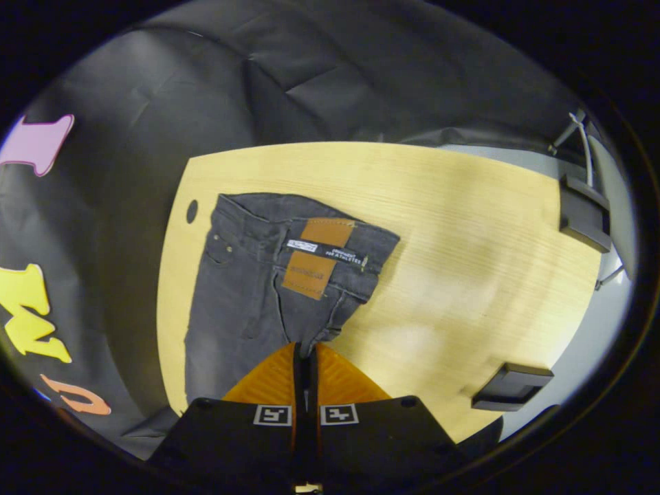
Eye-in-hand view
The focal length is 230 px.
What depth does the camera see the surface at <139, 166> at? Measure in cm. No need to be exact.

35 centimetres, roughly.

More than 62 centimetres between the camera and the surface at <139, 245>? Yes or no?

no

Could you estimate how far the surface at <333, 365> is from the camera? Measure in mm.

It's about 109 millimetres away.

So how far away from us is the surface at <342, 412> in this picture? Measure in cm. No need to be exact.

About 6 centimetres from the camera.

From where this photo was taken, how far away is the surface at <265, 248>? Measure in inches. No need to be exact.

10 inches, roughly.

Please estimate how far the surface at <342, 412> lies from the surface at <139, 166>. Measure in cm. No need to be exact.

61 centimetres

